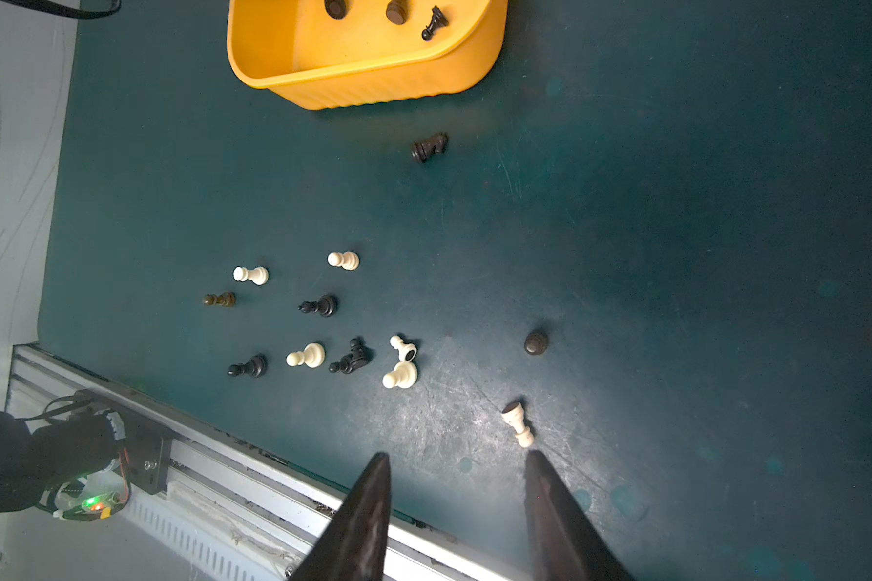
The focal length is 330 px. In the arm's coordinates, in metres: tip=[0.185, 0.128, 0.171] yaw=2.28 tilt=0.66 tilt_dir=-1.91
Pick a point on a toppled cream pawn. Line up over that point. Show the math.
Toppled cream pawn: at (515, 424)
Where the gripper would land: (527, 381)
Offset right in the image ≈ -0.007 m
Offset up in the image ≈ -0.028 m
Image right, in the arm's axes = (cos(yaw), sin(yaw)) = (cos(2.28), sin(2.28)) = (-0.651, 0.759)
Image up, in the arm's axes = (-sin(yaw), cos(yaw)) = (-0.759, -0.651)
Move = offset right * image right + offset up * image up = -0.007 * (-0.651, 0.759) + (-0.028) * (-0.759, -0.651) = (0.026, 0.013) m
New position = tip + move = (0.185, 0.128) + (0.026, 0.013) = (0.211, 0.141) m
Distance to move = sqrt(0.026^2 + 0.013^2) = 0.029 m
Already lined up (within 0.02 m)? 0.029 >= 0.02, so no
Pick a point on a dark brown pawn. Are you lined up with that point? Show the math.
Dark brown pawn: at (536, 342)
Where the gripper would land: (527, 381)
Offset right in the image ≈ 0.010 m
Offset up in the image ≈ 0.028 m
Image right, in the arm's axes = (cos(yaw), sin(yaw)) = (cos(2.28), sin(2.28)) = (-0.651, 0.759)
Image up, in the arm's axes = (-sin(yaw), cos(yaw)) = (-0.759, -0.651)
Move = offset right * image right + offset up * image up = 0.010 * (-0.651, 0.759) + 0.028 * (-0.759, -0.651) = (-0.028, -0.011) m
New position = tip + move = (0.185, 0.128) + (-0.028, -0.011) = (0.157, 0.117) m
Distance to move = sqrt((-0.028)^2 + (-0.011)^2) = 0.030 m
Lined up (within 0.02 m)? 0.030 >= 0.02, so no
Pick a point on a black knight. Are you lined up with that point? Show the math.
Black knight: at (428, 147)
Where the gripper would land: (527, 381)
Offset right in the image ≈ -0.078 m
Offset up in the image ≈ 0.180 m
Image right, in the arm's axes = (cos(yaw), sin(yaw)) = (cos(2.28), sin(2.28)) = (-0.651, 0.759)
Image up, in the arm's axes = (-sin(yaw), cos(yaw)) = (-0.759, -0.651)
Move = offset right * image right + offset up * image up = -0.078 * (-0.651, 0.759) + 0.180 * (-0.759, -0.651) = (-0.086, -0.176) m
New position = tip + move = (0.185, 0.128) + (-0.086, -0.176) = (0.099, -0.048) m
Distance to move = sqrt((-0.086)^2 + (-0.176)^2) = 0.196 m
Lined up (within 0.02 m)? 0.196 >= 0.02, so no
